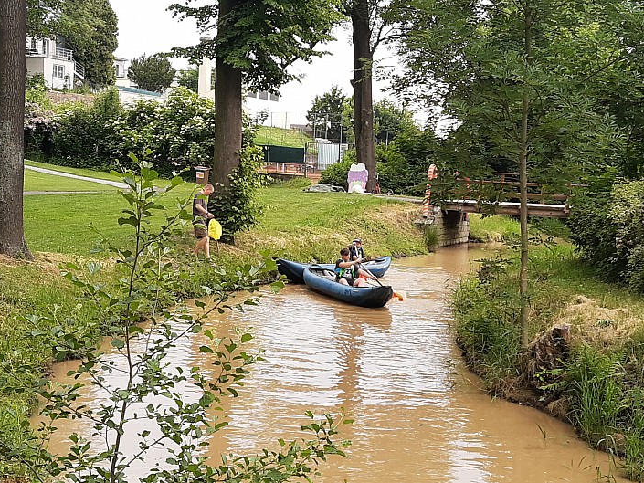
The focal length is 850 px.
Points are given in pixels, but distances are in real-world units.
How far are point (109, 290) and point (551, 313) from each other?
766 centimetres

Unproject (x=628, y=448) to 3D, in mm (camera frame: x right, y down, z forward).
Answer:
(2650, 1790, 7295)

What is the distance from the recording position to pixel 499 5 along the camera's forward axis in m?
9.95

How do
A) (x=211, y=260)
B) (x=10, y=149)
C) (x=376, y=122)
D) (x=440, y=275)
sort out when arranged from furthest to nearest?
(x=376, y=122)
(x=440, y=275)
(x=10, y=149)
(x=211, y=260)

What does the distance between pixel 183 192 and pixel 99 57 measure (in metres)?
38.4

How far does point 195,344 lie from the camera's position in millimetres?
11428

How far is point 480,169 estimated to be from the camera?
400 inches

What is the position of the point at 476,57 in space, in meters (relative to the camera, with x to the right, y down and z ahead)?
(1.73, -2.05, 9.46)

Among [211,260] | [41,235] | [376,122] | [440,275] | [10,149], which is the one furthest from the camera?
[376,122]

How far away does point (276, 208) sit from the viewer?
939 inches

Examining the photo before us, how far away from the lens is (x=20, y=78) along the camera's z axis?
12137 mm

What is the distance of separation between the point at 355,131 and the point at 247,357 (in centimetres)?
2779

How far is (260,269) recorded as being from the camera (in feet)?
12.0

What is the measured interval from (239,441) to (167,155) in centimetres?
2718

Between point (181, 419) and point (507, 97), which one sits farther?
point (507, 97)

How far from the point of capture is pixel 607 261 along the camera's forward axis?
1270cm

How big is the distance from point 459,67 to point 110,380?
17.6 ft

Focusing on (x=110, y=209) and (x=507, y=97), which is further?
(x=110, y=209)

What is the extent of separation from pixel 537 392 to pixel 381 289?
5577mm

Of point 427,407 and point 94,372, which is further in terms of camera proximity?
point 427,407

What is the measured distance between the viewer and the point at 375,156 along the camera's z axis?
107 ft

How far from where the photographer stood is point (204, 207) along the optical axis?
50.9 feet

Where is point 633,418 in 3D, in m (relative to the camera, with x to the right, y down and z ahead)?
(2.80, 1.59, 7.59)
